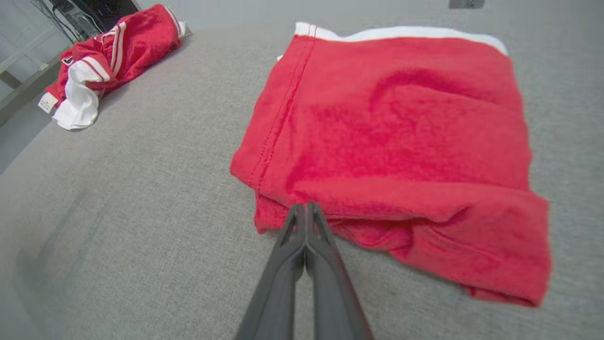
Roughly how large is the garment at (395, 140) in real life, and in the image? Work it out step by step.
Real size ≈ 14.2 cm
Opposite edges: (258, 99), (528, 181)
Size in the image = √((528 − 258)² + (181 − 99)²) = 282 px
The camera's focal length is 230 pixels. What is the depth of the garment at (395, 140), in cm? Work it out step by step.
Depth = focal length × real size ÷ size in the image = 230 × 14.2 ÷ 282 = 11.6 cm
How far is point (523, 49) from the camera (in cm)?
18.3
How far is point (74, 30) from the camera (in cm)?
127.1
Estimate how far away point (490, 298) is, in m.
0.103
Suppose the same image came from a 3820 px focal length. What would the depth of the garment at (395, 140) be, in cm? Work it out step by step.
Depth = focal length × real size ÷ size in the image = 3820 × 14.2 ÷ 282 = 192.4 cm
